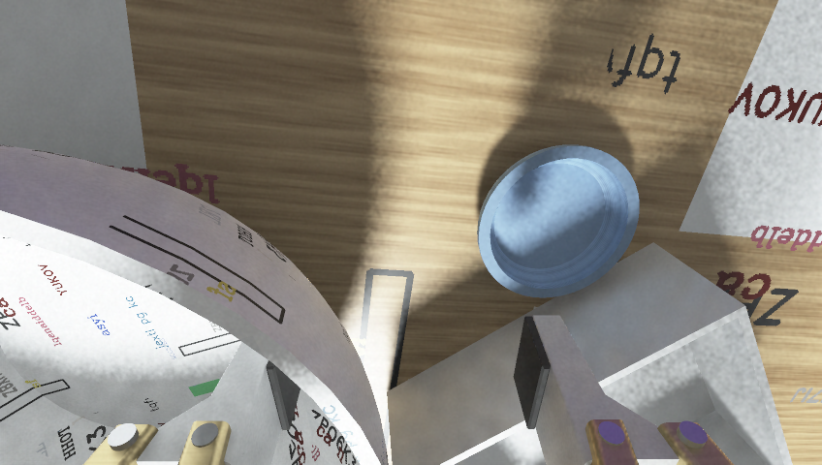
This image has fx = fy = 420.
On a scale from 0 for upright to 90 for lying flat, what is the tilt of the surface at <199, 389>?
90°.

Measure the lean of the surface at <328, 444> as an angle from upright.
31°.

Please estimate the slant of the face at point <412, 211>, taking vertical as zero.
90°.

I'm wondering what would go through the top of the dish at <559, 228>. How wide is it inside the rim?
5 cm.

